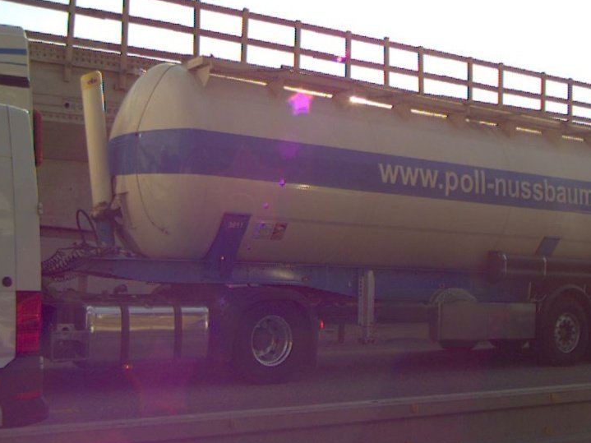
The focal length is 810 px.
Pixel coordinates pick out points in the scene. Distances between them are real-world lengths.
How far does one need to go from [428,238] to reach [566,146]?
3.26 meters

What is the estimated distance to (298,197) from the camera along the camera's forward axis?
398 inches

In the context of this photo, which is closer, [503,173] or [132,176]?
[132,176]

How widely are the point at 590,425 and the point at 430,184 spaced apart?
484 cm

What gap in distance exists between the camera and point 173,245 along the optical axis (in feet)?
32.4

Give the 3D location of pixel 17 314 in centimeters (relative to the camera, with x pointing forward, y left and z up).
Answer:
(533, 188, -60)

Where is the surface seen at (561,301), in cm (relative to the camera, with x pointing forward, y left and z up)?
(1290, -413, -120)

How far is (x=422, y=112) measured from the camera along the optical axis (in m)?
11.8

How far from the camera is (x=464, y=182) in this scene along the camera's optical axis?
1148 centimetres

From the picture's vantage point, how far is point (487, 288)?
503 inches

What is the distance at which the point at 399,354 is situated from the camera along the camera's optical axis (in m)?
12.7

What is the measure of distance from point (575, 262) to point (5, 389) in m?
10.2

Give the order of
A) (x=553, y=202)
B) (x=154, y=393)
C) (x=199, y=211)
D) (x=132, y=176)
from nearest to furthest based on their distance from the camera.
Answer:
(x=154, y=393) → (x=199, y=211) → (x=132, y=176) → (x=553, y=202)

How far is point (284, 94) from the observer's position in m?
10.3

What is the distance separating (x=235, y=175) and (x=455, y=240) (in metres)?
3.95

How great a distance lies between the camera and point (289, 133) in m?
10.0

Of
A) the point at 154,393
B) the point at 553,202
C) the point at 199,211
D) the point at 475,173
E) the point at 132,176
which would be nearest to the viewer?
the point at 154,393

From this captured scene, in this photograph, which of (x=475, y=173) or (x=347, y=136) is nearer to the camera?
(x=347, y=136)

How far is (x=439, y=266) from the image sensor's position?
12152 mm

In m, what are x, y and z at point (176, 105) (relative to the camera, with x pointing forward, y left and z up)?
(9.72, 1.44, 1.34)

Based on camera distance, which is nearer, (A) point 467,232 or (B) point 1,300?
(B) point 1,300

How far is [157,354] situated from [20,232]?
3972 mm

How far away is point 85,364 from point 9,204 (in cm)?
123
